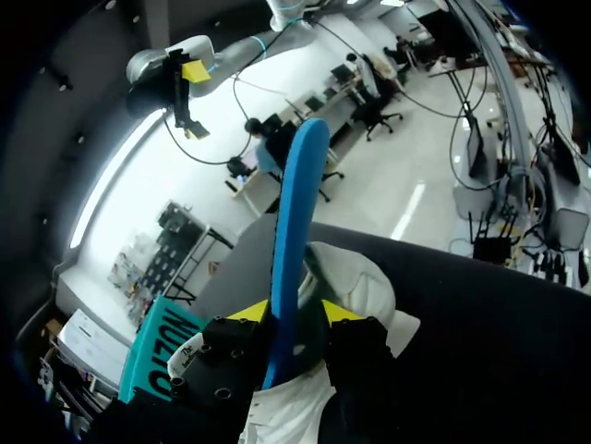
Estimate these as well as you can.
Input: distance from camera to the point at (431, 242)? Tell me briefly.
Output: Depth: 0.92 metres.
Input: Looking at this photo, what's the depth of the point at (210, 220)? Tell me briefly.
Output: Approximately 2.73 metres.
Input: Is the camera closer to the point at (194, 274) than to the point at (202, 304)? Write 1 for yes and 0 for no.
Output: 0
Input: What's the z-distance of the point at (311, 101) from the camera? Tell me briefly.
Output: It's roughly 2.87 metres from the lens.
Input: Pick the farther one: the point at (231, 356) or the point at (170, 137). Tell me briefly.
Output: The more distant is the point at (170, 137).
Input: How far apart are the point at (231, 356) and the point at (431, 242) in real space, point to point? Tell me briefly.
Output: Best guess: 1.17 metres.
